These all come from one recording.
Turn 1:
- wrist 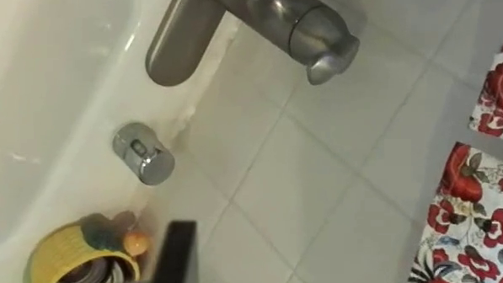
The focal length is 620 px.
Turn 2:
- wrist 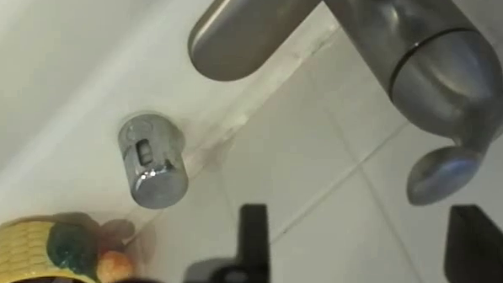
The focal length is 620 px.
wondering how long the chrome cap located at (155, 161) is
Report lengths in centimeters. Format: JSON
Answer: {"answer_cm": 7.6}
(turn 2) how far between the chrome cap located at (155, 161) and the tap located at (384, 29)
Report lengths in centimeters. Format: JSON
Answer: {"answer_cm": 20.5}
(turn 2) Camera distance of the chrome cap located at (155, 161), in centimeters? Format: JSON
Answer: {"answer_cm": 44.0}
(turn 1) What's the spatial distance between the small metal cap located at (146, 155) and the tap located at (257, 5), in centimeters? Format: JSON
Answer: {"answer_cm": 20.0}
